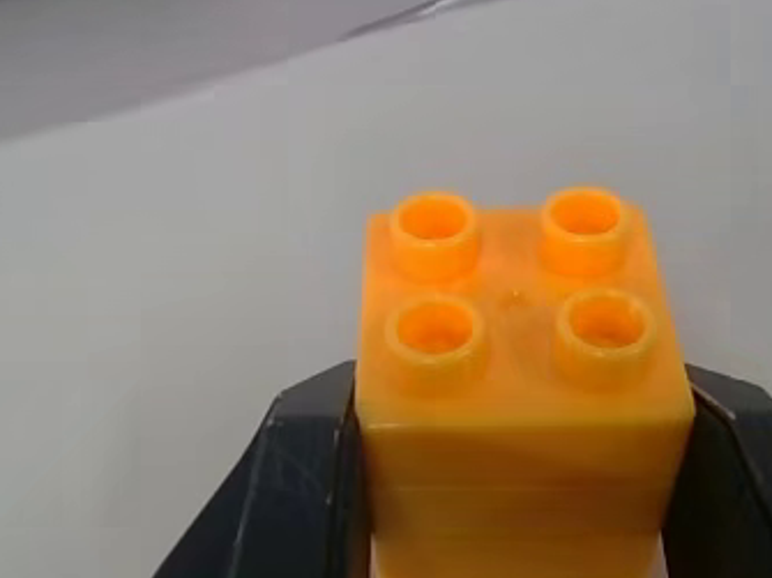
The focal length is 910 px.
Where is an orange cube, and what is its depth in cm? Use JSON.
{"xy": [524, 411], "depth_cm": 8.0}
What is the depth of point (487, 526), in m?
0.09
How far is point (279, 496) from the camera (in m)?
0.07
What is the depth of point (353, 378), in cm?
8.8
